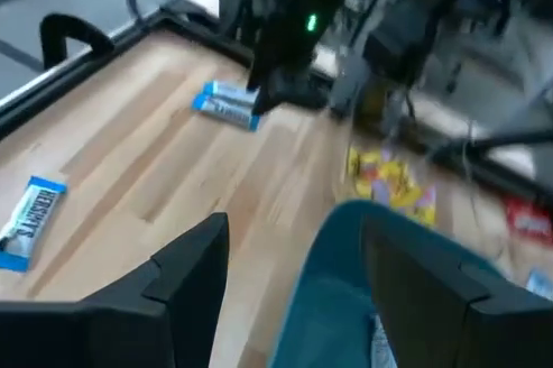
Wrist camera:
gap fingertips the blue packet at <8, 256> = 31 centimeters.
